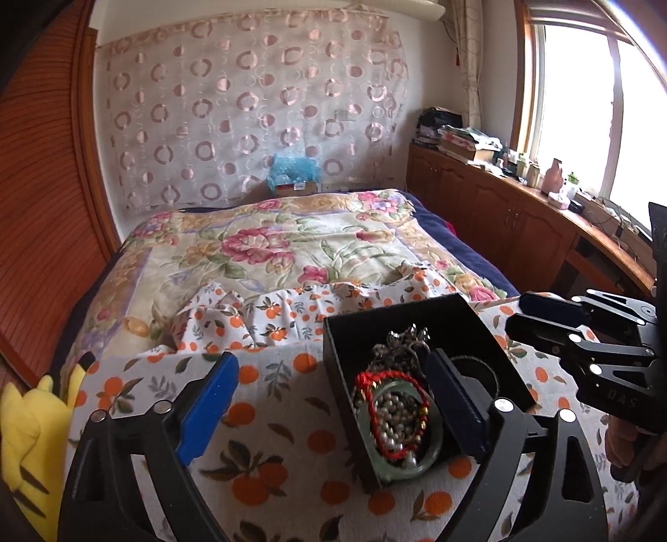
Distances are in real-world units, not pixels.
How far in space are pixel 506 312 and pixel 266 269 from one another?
2.253ft

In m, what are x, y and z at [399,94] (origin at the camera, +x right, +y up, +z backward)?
(0.524, 1.485, -1.566)

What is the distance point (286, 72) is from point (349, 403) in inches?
76.80

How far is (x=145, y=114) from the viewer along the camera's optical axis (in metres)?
1.12

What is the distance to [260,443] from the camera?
0.16 metres

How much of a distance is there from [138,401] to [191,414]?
18.1cm

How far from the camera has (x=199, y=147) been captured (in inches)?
56.90

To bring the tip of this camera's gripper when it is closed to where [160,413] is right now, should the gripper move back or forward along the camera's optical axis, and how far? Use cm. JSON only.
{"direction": "back", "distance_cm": 7.0}

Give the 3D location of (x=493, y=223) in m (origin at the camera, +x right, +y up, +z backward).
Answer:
(0.965, 0.364, -1.296)

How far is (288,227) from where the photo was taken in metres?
1.04

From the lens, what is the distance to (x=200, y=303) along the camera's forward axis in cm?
63.5

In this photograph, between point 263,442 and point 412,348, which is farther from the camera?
point 412,348

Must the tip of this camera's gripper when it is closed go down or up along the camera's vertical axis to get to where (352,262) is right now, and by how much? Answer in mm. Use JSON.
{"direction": "up", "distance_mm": 104}

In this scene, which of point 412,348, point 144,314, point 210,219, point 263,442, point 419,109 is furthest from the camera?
point 419,109

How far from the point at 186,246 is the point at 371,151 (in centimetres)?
155.4

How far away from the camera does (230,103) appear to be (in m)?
1.33

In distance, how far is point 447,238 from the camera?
1029 millimetres

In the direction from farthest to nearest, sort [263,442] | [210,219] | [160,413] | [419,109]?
[419,109], [210,219], [263,442], [160,413]

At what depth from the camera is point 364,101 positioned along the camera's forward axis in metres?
1.55

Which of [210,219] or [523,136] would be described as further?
[523,136]

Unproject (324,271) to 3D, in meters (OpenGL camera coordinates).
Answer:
(-0.026, 0.039, -0.803)

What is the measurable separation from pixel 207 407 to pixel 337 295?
0.62m

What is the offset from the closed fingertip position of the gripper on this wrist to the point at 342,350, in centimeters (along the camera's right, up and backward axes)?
(0.8, -2.0, -7.4)

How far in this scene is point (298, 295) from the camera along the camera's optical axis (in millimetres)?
681

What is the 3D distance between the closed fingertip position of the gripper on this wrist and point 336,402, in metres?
0.08

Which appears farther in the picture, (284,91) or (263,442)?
(284,91)

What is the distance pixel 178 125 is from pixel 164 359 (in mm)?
1832
